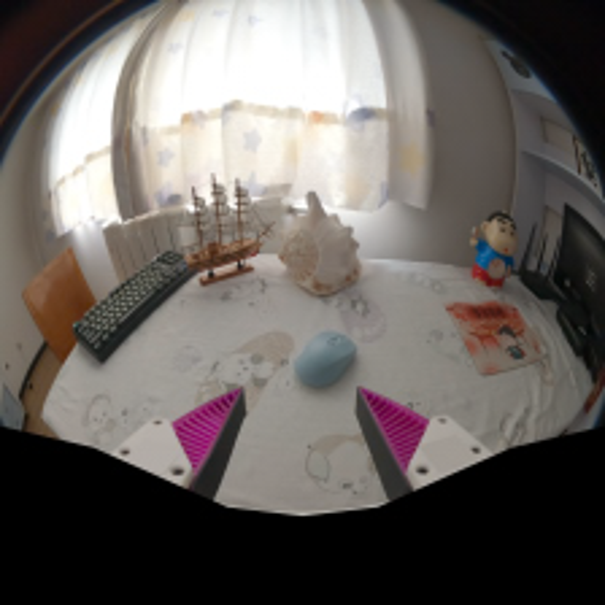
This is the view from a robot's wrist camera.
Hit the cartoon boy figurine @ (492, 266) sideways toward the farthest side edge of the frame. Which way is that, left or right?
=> left
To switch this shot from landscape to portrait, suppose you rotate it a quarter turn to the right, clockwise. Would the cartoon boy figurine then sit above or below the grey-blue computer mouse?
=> below
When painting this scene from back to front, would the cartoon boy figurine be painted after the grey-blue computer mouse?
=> no
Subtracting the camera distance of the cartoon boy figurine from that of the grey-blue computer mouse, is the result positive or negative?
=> negative
